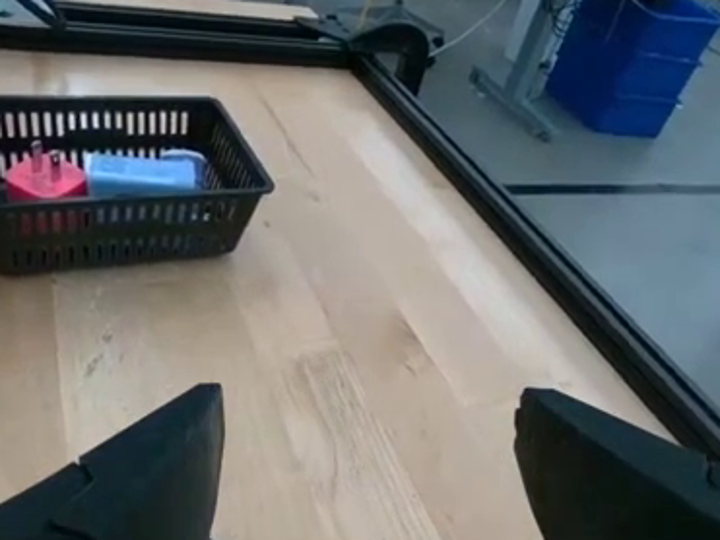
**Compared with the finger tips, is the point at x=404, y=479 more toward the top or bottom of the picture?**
The point at x=404, y=479 is closer to the bottom edge than the finger tips.

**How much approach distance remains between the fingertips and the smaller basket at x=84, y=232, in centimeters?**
About 20.8 centimeters along the axis.

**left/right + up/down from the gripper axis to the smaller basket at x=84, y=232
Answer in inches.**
Shift 4.8 inches left and 0.9 inches down.

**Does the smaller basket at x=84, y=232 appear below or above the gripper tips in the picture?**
In the picture, the smaller basket at x=84, y=232 is above the gripper tips.

